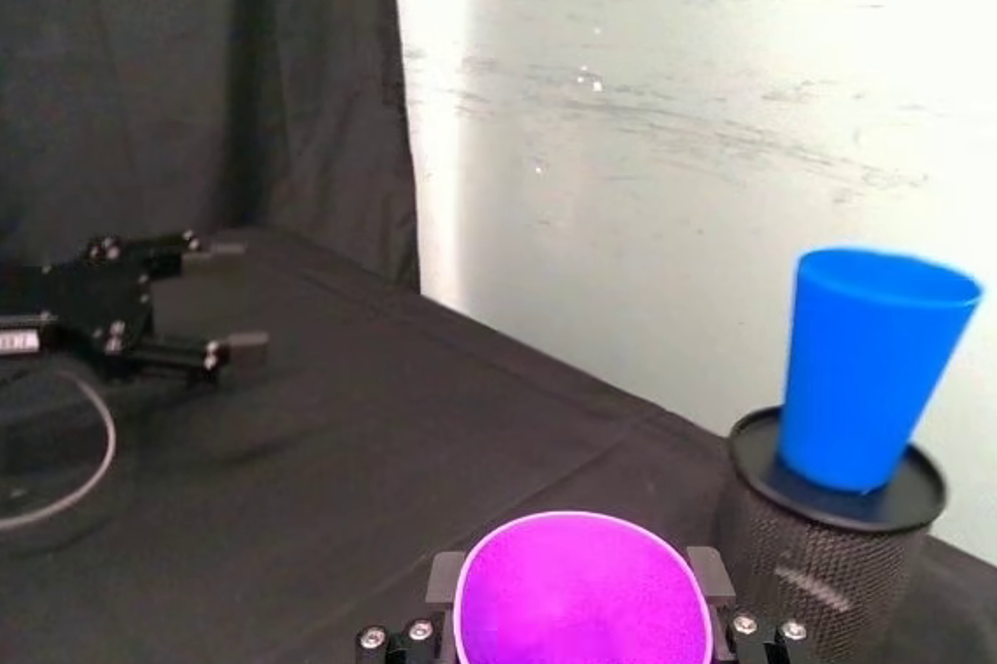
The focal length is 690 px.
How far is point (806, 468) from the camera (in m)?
0.27
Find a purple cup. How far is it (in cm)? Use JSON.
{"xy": [582, 614], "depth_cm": 16.8}
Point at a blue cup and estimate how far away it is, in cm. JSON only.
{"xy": [882, 319], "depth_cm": 22.9}
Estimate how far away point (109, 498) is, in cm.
38.1
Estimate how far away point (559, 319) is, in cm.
97.1
